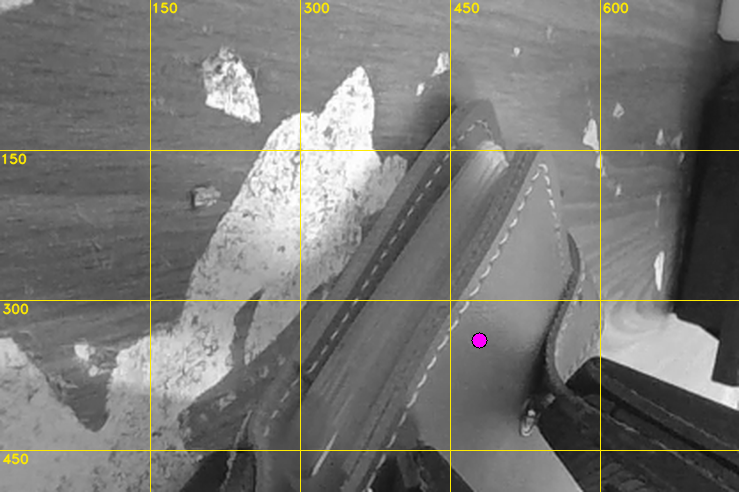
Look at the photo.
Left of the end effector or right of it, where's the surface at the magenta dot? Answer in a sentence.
The side of the gripper that the surface at the magenta dot is on is the right.
